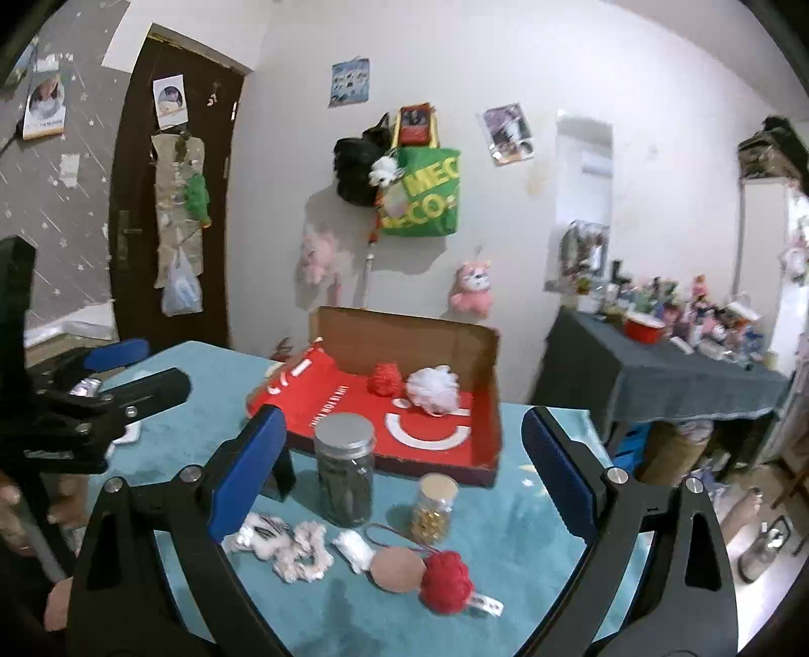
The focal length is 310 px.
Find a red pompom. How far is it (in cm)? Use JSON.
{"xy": [385, 378], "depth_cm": 54.9}
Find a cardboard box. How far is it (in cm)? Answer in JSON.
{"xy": [486, 364], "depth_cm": 57.7}
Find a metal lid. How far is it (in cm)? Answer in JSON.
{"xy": [345, 433], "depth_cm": 26.9}
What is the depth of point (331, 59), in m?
1.199
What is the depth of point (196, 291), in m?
1.257
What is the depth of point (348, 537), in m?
0.255
